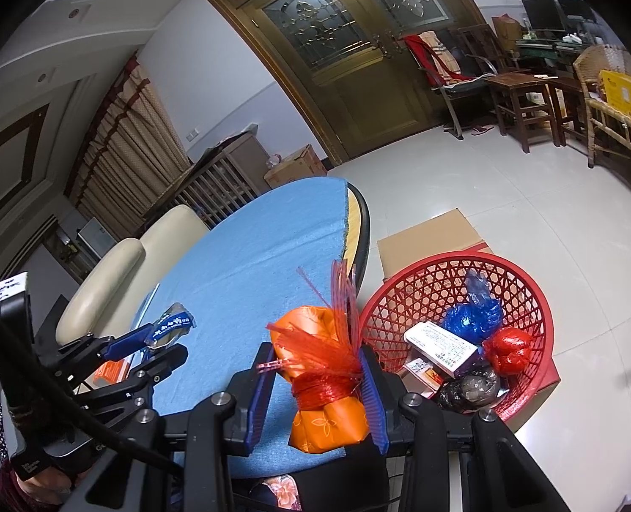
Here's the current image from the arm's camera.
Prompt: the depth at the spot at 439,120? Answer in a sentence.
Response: I'd say 2.2 meters.

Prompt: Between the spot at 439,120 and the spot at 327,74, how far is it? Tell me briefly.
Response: Straight line: 1.2 meters.

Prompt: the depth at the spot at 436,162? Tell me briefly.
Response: Maybe 1.7 meters.

